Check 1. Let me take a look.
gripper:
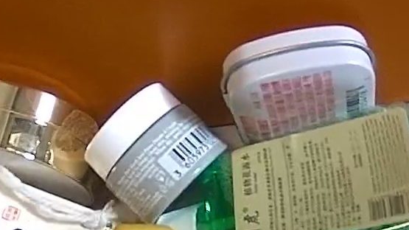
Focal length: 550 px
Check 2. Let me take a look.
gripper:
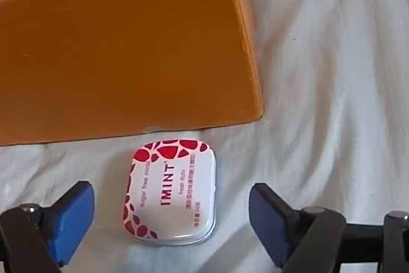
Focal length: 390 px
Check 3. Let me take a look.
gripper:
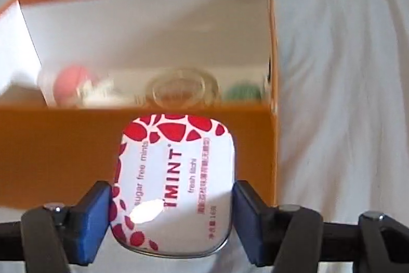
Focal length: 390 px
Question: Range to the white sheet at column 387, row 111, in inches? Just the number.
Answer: 12.9

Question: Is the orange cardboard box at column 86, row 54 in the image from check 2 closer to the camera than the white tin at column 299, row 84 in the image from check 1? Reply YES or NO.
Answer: NO

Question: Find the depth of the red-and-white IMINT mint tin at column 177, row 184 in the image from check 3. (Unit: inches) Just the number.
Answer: 5.1

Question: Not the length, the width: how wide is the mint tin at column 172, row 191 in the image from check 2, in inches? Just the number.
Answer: 1.9

